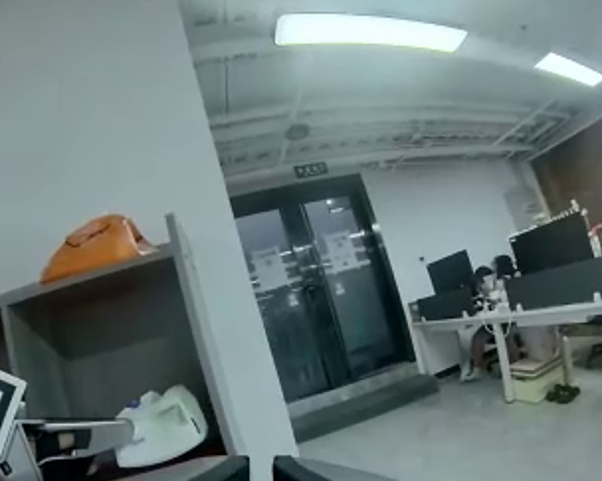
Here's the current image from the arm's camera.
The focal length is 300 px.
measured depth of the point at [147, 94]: 23 inches
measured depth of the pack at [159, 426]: 10 inches
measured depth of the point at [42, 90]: 21 inches
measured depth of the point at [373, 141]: 141 inches
